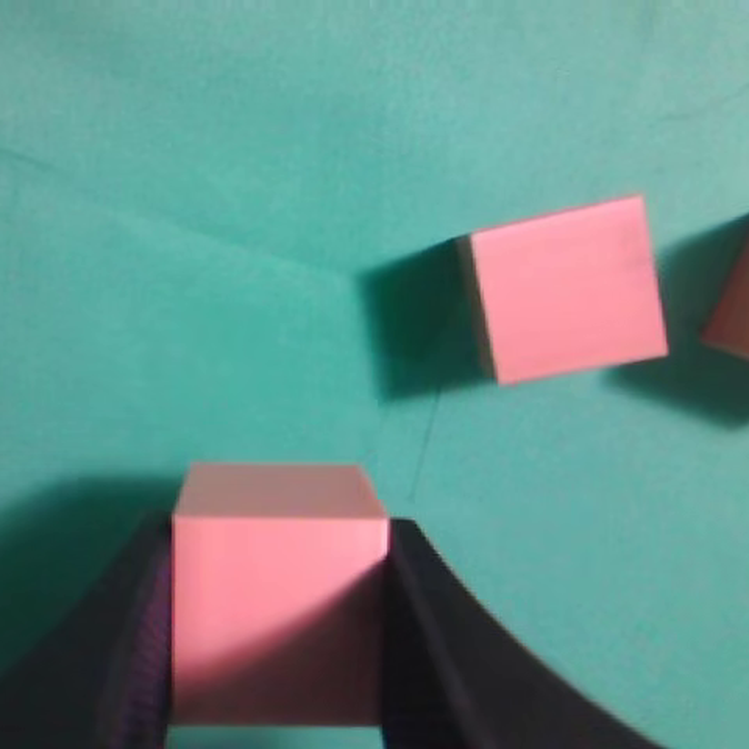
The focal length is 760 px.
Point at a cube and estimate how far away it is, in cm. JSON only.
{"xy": [280, 545], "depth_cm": 10.5}
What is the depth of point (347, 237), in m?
0.176
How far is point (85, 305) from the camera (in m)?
0.187
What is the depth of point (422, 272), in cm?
17.4
